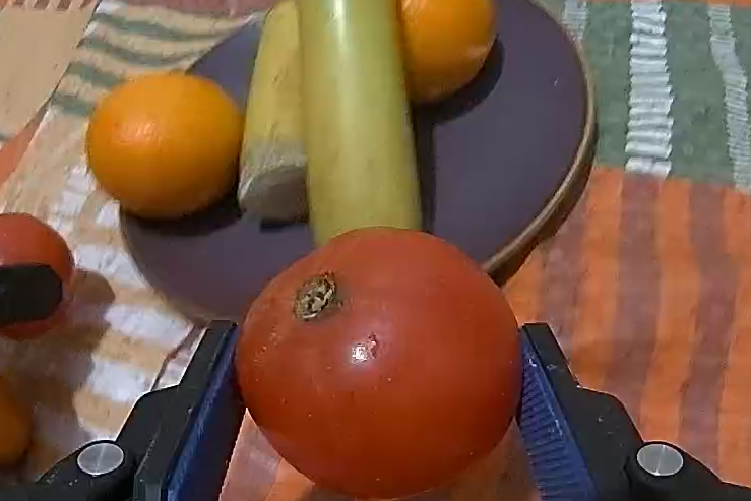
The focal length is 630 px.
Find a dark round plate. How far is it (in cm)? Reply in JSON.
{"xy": [502, 152], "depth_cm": 22.0}
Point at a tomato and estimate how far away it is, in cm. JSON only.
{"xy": [378, 359], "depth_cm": 9.0}
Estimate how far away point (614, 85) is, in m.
0.235
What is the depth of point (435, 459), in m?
0.091
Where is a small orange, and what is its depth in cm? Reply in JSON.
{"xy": [164, 139], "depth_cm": 21.6}
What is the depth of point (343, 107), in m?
0.188
